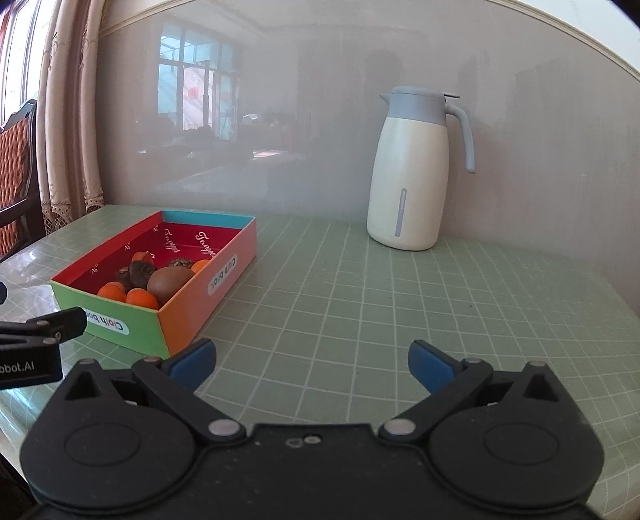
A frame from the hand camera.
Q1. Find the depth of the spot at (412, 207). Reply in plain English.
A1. The spot at (412, 207) lies at roughly 43.4 centimetres from the camera.

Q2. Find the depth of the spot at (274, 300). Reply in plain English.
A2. The spot at (274, 300) lies at roughly 33.3 centimetres from the camera.

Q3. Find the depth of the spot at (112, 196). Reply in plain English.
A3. The spot at (112, 196) lies at roughly 70.7 centimetres from the camera.

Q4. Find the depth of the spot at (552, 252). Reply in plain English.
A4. The spot at (552, 252) lies at roughly 51.5 centimetres from the camera.

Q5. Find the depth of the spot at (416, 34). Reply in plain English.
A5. The spot at (416, 34) lies at roughly 40.5 centimetres from the camera.

